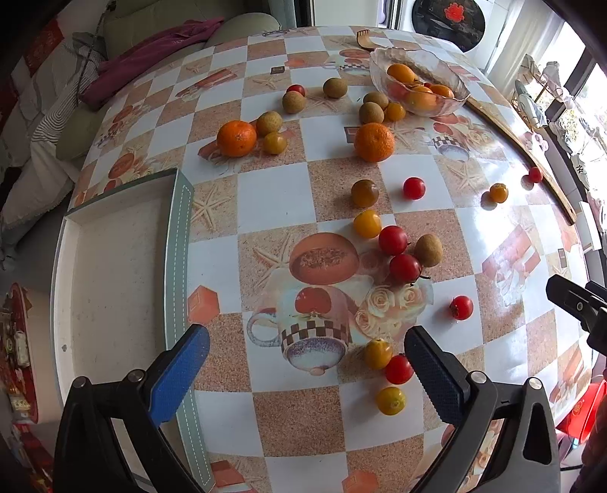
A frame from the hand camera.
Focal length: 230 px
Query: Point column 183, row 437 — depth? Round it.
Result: Roughly 0.12 m.
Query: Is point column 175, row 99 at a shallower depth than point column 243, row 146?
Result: nope
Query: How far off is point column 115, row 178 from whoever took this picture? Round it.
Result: Depth: 0.22 m.
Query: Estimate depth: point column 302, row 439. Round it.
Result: About 0.14 m from the camera.
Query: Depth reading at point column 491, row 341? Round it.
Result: Its depth is about 0.15 m.
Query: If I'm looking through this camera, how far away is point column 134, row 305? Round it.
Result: Roughly 0.17 m from the viewpoint.
